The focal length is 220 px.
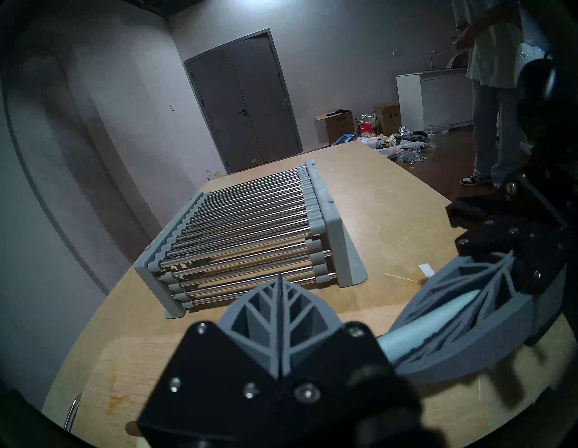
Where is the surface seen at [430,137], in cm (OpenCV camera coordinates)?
(207.5, -118.9, 282.9)

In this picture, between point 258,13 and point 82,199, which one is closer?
point 82,199

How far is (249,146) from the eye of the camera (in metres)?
4.115

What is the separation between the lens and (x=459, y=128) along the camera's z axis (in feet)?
9.620

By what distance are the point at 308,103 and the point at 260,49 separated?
1204 millimetres

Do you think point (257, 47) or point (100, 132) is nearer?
point (100, 132)

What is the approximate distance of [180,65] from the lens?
338.8 cm

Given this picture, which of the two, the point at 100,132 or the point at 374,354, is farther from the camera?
the point at 100,132

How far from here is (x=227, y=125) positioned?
12.949 ft

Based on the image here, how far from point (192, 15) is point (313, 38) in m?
2.123

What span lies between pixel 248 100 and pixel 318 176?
159.92 inches

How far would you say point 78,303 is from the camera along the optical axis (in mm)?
993

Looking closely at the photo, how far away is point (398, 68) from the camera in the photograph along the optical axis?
3.309m

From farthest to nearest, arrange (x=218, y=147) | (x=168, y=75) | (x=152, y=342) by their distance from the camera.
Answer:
(x=218, y=147) → (x=168, y=75) → (x=152, y=342)

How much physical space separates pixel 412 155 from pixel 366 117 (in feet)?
4.562

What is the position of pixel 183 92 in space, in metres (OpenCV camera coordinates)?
(-1.635, -2.146, 3.347)

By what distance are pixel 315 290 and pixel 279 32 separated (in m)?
4.320

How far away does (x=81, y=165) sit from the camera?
4.553ft

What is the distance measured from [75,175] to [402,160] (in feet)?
10.097

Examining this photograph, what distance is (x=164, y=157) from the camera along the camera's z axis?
2147 mm

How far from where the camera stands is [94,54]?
132.5 cm

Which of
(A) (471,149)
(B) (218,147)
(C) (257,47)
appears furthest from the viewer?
(B) (218,147)

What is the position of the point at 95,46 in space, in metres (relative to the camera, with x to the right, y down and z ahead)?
(-1.569, -1.474, 1.332)
